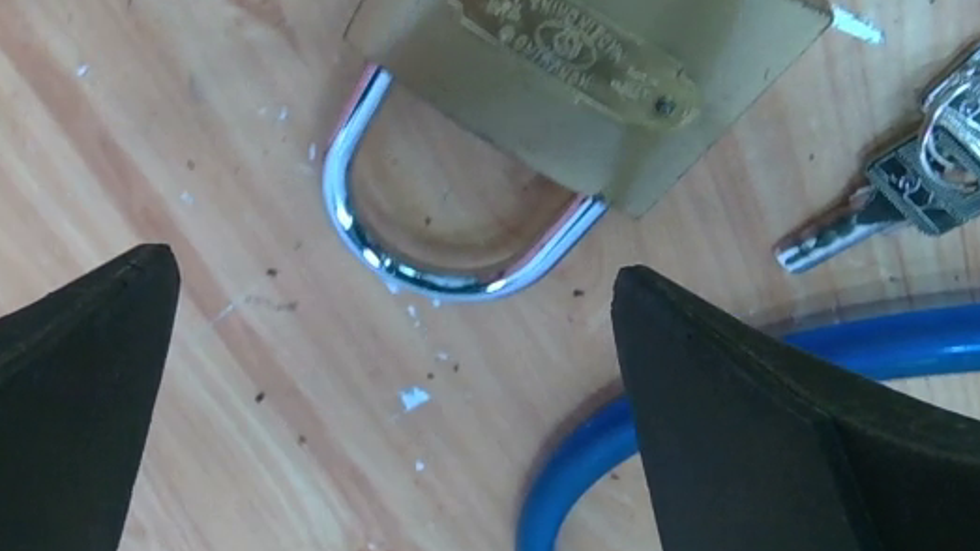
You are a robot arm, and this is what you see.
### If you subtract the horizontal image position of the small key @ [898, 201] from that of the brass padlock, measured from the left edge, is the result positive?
no

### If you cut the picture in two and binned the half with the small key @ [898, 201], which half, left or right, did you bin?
right

